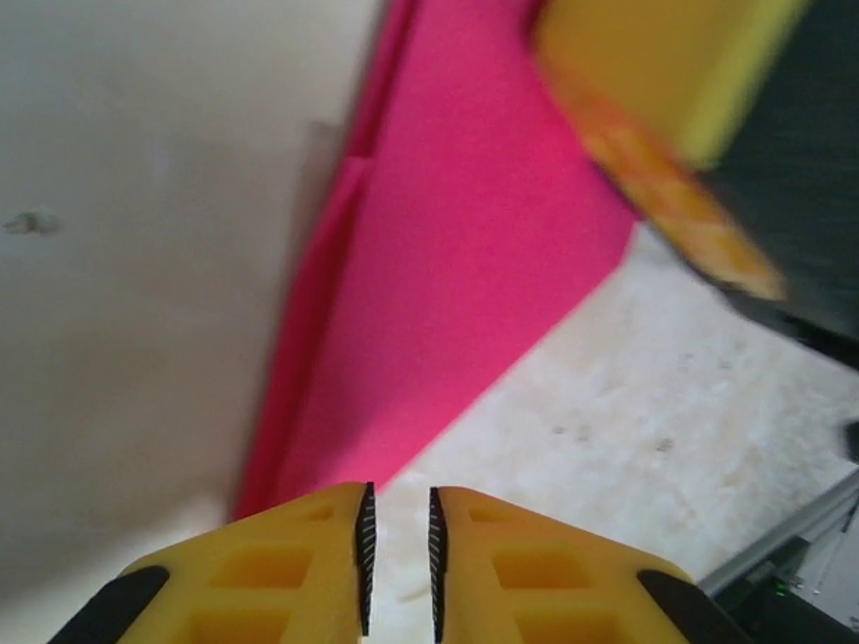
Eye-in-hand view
How far must I translate sideways so my jaws align with the pink sheet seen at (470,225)? [cm] Answer: 1.3 centimeters right
would 2 centimeters of forward travel leave the gripper short of the pink sheet
Yes or no? Answer: Yes
